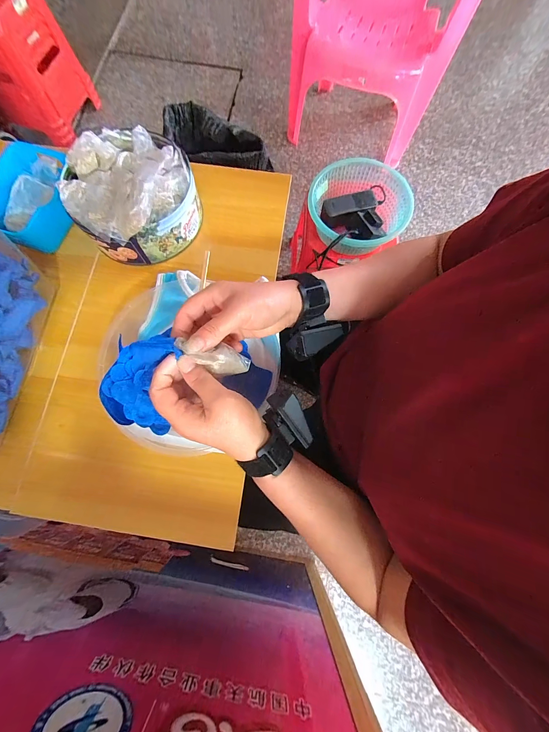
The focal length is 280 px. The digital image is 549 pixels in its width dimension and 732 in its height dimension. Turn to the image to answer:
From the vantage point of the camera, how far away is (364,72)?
2.670 ft

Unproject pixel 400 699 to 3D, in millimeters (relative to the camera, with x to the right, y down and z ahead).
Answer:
(303, 808, 691)

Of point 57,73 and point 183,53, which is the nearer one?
point 57,73

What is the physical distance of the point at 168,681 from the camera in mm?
341

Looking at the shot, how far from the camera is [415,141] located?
1084 millimetres

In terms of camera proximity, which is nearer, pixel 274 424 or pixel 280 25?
pixel 274 424

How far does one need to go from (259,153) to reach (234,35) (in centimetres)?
101.2

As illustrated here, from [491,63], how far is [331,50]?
2.778 ft

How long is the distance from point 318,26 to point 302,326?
102.6cm

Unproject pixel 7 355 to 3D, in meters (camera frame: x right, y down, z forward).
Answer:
(-0.342, -0.013, 0.349)

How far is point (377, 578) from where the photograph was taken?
0.907 feet

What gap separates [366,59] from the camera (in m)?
0.818

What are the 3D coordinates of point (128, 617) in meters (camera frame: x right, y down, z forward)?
(-0.226, 0.388, 0.428)

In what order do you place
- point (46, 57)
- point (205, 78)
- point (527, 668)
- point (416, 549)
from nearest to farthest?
point (527, 668)
point (416, 549)
point (46, 57)
point (205, 78)

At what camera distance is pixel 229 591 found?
0.551 meters

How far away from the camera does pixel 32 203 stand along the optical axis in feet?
1.371

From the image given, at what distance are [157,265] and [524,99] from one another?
161.8 centimetres

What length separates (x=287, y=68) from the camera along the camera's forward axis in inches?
45.03

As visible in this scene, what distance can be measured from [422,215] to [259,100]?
0.800 meters

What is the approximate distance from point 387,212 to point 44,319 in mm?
767

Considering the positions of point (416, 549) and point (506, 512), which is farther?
point (416, 549)

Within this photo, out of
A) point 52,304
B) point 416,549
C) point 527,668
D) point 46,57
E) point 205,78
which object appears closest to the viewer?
point 527,668

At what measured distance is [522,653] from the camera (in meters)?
0.151
